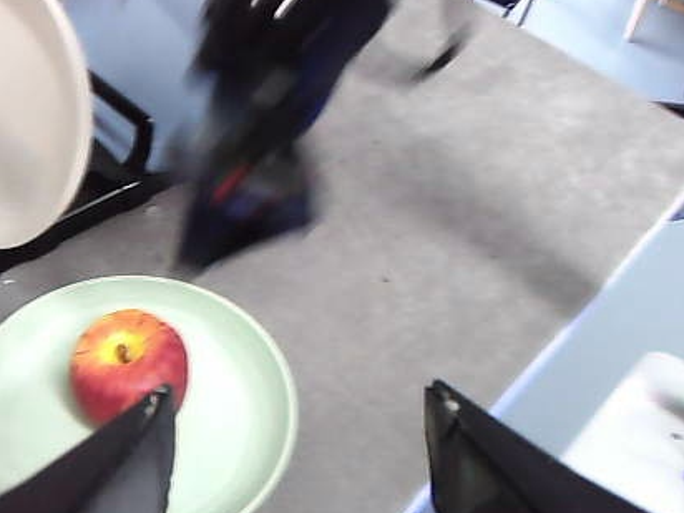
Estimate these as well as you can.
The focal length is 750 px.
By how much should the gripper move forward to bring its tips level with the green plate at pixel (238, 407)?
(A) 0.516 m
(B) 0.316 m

B

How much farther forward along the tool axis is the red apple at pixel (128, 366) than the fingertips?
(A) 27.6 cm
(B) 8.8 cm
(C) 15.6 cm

A

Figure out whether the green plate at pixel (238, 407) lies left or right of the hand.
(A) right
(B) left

B

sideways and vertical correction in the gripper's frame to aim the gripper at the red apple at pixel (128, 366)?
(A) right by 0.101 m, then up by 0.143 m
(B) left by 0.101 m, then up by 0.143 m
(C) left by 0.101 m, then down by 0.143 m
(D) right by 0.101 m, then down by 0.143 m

C

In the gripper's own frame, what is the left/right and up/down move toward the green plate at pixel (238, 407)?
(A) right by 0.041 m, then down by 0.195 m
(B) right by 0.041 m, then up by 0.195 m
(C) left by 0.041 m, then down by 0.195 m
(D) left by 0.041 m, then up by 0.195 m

C

